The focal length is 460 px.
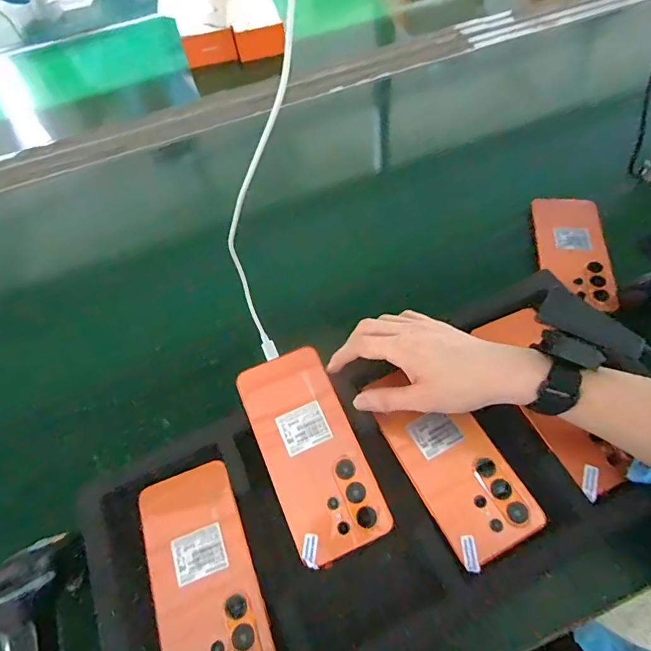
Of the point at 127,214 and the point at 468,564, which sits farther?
the point at 127,214

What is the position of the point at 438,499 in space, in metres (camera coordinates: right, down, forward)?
(0.091, 0.141, 0.374)

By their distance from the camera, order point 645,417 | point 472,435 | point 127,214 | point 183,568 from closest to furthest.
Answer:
point 645,417
point 183,568
point 472,435
point 127,214

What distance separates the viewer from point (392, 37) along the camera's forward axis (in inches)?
46.60

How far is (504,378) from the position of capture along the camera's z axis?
35.0 cm

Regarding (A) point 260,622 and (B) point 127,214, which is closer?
(A) point 260,622

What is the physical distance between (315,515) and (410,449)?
0.097 metres

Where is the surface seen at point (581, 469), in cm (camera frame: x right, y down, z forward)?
(20.6, 11.5, 37.0)

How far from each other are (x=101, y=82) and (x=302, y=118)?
23.83 inches

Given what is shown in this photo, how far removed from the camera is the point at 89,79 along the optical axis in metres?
1.270

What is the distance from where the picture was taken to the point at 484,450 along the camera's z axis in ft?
1.282

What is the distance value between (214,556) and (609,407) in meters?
0.318

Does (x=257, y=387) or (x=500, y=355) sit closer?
(x=500, y=355)

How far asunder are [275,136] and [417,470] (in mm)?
1420

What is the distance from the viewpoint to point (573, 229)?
1.846 ft

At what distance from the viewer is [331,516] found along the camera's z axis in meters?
0.368

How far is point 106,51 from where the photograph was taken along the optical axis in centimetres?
125.2

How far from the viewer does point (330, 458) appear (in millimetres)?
384

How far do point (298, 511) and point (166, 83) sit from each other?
139.7cm

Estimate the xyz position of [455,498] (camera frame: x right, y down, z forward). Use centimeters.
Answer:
(10.6, 14.0, 37.4)

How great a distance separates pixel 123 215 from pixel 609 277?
4.152 ft

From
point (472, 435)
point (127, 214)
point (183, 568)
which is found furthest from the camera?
point (127, 214)

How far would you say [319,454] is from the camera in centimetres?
38.6
